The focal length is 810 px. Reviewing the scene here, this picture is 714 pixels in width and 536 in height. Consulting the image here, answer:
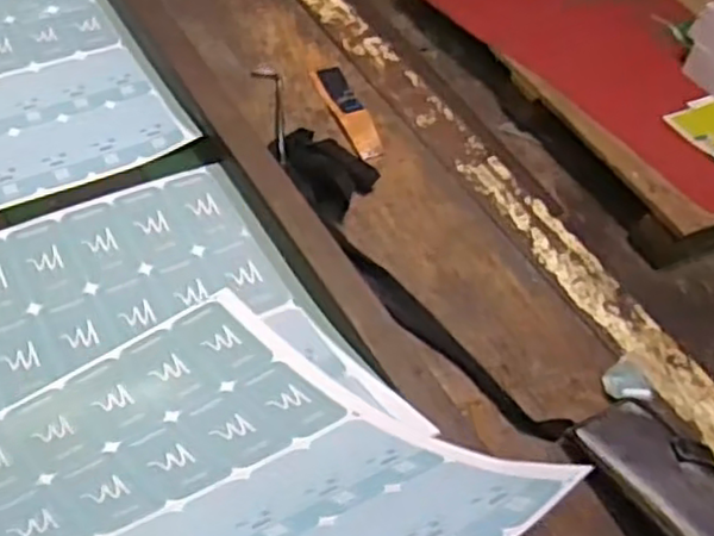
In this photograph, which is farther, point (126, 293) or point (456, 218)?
point (456, 218)

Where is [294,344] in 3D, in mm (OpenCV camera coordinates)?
(-56, 68, 719)

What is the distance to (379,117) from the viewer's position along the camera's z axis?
942 mm

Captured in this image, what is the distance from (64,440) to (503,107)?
180.5 centimetres

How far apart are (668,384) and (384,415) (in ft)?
0.951

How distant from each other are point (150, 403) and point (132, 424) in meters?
0.027

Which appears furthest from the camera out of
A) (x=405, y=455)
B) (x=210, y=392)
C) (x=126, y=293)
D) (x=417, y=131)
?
(x=417, y=131)

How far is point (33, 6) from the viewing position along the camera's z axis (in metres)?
0.965

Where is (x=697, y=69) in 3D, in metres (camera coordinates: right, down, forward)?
(0.864, -0.508, 2.260)

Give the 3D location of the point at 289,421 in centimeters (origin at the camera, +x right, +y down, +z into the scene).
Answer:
(-5.3, 11.9, 63.0)

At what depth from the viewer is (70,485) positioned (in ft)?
1.845

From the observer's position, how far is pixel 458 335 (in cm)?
76.5

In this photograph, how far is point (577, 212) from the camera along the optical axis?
6.638ft

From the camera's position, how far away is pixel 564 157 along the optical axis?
2103 millimetres

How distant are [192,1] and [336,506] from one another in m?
0.721

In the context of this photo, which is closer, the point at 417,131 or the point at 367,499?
the point at 367,499

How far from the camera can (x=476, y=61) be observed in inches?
91.00

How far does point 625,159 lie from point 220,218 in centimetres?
136.8

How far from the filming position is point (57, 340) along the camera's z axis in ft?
2.269

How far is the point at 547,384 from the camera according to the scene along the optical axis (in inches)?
29.60

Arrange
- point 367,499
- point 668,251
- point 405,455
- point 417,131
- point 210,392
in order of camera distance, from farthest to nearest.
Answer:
point 668,251, point 417,131, point 210,392, point 405,455, point 367,499

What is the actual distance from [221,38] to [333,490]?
63.4 cm

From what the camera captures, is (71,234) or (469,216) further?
(469,216)
